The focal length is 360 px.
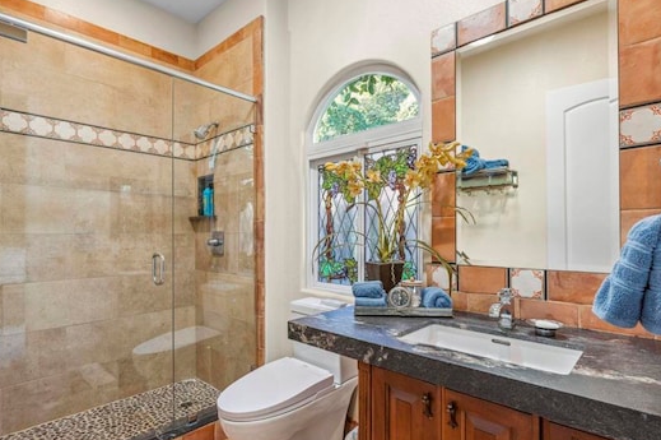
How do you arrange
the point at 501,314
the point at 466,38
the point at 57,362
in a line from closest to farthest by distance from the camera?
the point at 501,314 < the point at 466,38 < the point at 57,362

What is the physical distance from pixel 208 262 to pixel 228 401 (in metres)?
1.24

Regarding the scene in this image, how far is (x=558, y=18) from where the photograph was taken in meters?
1.34

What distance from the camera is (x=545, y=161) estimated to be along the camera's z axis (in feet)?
4.50

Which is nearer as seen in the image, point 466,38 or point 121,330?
point 466,38

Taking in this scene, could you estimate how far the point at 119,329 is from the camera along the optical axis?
2.36 metres

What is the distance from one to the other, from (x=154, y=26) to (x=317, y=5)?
4.22 feet

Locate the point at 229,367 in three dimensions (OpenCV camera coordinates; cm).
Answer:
(-68, 100, 240)

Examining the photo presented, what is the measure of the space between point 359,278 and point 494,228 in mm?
806

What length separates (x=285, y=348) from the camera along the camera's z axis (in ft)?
7.51

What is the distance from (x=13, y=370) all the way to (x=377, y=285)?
2.08 meters

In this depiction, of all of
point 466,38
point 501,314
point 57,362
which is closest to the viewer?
point 501,314

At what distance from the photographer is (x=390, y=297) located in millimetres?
1475

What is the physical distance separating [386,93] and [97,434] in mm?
2416

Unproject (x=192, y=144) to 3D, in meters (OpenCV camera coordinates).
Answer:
(-0.97, -0.52, 2.58)

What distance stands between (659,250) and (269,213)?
1.94 meters

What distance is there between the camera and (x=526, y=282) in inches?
53.5

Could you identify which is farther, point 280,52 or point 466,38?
point 280,52

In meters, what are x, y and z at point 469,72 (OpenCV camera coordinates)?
(0.60, -0.64, 1.57)

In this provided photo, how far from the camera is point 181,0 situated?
2.61m

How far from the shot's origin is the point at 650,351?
3.25 ft

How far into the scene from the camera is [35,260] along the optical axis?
2085mm

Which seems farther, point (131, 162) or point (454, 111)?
point (131, 162)
